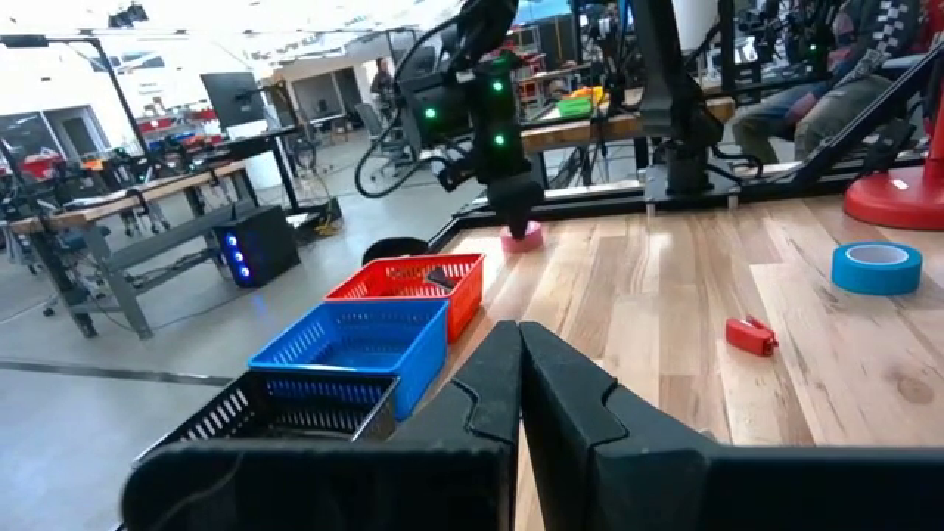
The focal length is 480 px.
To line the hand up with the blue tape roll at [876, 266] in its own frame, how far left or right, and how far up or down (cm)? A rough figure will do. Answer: right: 32 centimeters, down: 8 centimeters
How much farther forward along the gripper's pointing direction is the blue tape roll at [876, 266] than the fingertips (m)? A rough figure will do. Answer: 0.28 meters
